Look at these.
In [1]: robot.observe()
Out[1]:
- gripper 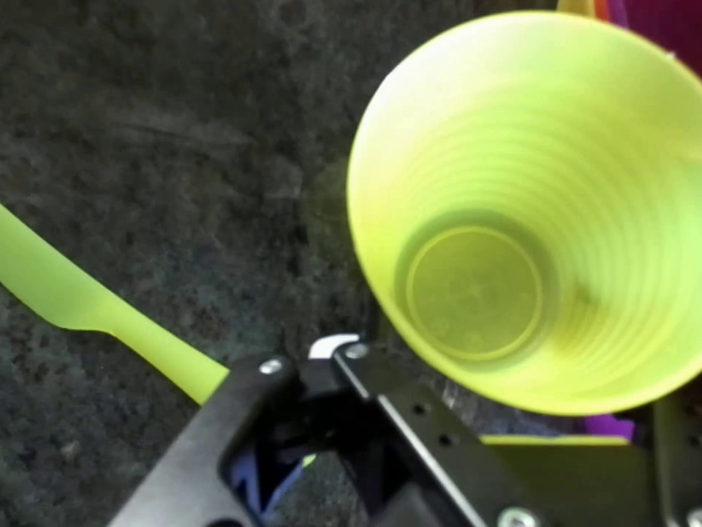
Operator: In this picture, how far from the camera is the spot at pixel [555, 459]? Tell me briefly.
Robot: Roughly 9.0 centimeters.
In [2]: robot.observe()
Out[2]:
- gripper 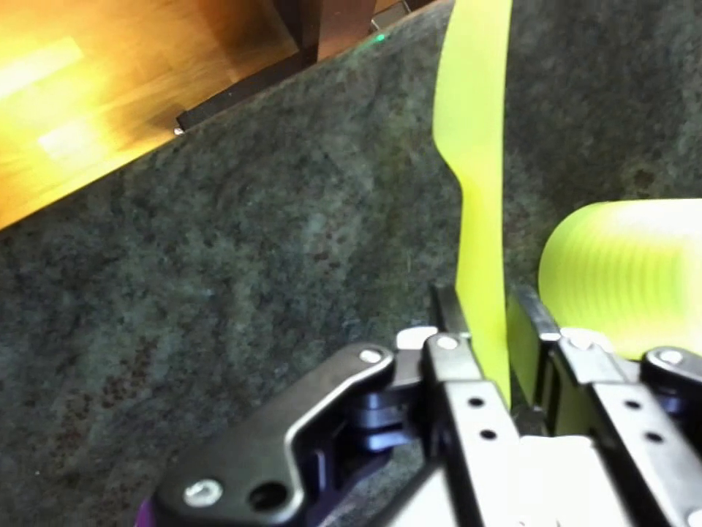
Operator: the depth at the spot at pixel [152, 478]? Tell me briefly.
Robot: 23.7 centimeters or so.
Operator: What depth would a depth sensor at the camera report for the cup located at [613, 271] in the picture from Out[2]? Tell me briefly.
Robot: Roughly 20.3 centimeters.
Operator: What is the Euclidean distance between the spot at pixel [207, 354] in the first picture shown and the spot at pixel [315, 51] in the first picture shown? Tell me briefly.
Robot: Approximately 12.4 centimeters.
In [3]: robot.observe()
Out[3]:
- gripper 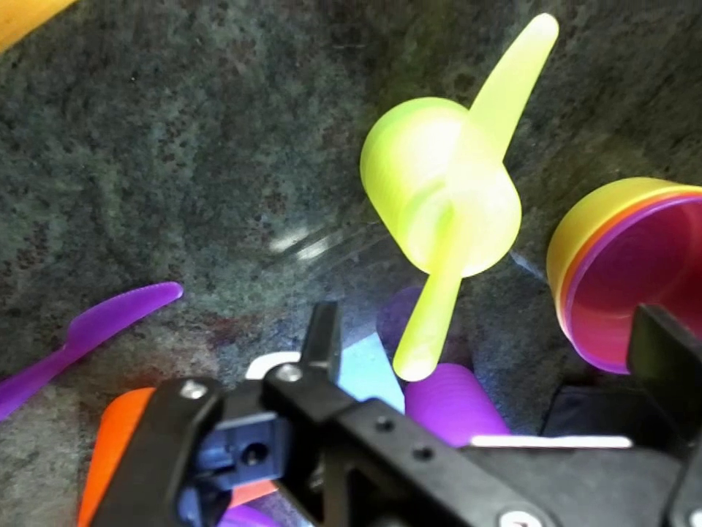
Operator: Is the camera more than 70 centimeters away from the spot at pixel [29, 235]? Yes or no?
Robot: No.
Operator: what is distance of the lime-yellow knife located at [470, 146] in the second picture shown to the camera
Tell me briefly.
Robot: The lime-yellow knife located at [470, 146] in the second picture shown sits about 16.8 centimeters away.
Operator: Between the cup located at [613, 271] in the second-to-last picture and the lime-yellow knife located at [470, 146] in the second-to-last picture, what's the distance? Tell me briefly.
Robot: Somewhere around 8.3 centimeters.
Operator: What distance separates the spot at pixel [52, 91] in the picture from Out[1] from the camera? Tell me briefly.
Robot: It's roughly 19.8 centimeters from the lens.
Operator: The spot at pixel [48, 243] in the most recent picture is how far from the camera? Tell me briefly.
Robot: Maybe 31.6 centimeters.
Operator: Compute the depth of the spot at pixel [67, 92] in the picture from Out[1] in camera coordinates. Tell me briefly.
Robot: The depth is 19.8 centimeters.
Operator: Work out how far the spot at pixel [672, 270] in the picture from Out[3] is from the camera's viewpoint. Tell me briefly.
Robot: It's roughly 34.1 centimeters from the lens.
